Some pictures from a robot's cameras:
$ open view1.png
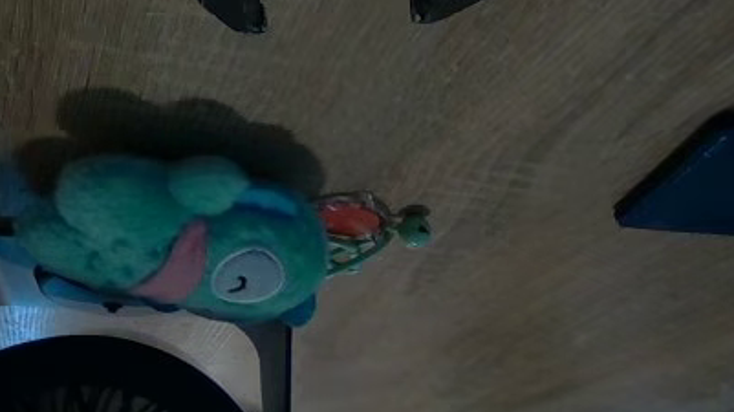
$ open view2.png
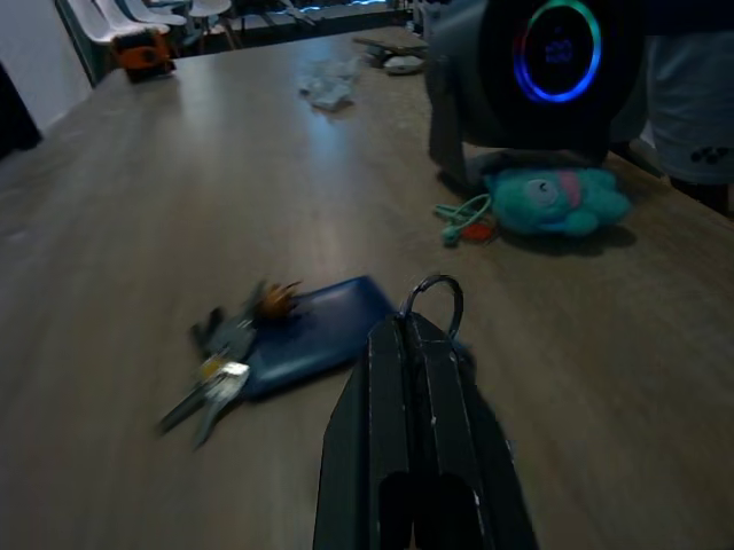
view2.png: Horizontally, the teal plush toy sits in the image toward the right.
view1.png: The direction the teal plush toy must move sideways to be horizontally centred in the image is right.
